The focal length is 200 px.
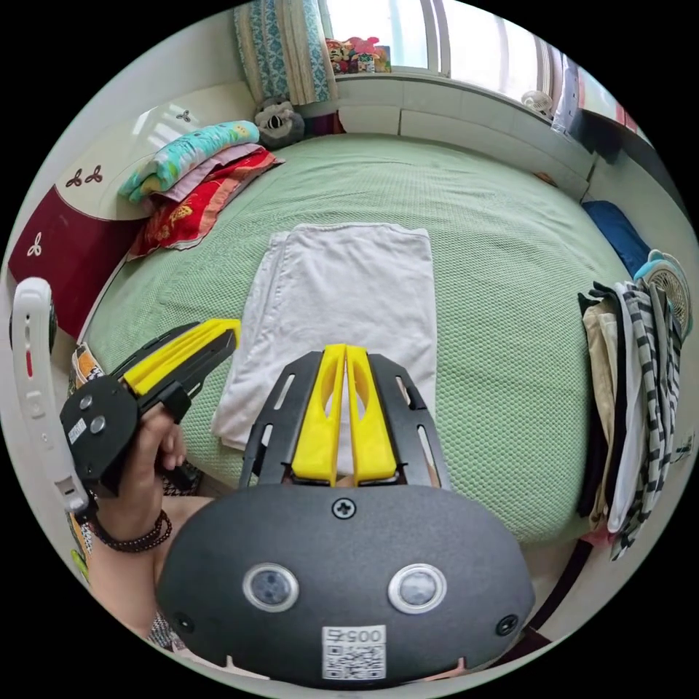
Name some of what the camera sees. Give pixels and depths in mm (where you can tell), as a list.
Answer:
- fan (666, 280)
- white t-shirt (342, 306): 271 mm
- plush toy (278, 120)
- green bedspread (495, 291): 269 mm

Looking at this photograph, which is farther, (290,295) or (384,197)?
(384,197)

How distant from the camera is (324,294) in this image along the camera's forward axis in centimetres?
28.0

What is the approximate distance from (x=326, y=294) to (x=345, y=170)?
0.548 meters

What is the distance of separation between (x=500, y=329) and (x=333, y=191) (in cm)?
48.8

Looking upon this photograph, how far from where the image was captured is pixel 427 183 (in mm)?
437

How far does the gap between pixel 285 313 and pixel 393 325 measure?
15.0cm

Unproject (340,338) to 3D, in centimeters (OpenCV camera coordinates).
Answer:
(-1.5, -1.8, 25.6)

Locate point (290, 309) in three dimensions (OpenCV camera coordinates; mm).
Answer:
(-86, -62, 276)

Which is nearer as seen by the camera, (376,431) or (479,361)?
(376,431)

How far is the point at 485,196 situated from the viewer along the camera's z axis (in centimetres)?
42.3

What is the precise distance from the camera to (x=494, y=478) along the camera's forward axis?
17.5cm

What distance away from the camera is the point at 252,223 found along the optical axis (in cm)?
40.5

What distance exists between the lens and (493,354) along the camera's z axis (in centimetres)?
23.4

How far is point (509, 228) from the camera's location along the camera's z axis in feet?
1.096

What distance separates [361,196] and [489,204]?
14.22 inches

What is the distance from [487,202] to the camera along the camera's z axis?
400mm

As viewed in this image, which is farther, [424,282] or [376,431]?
[424,282]
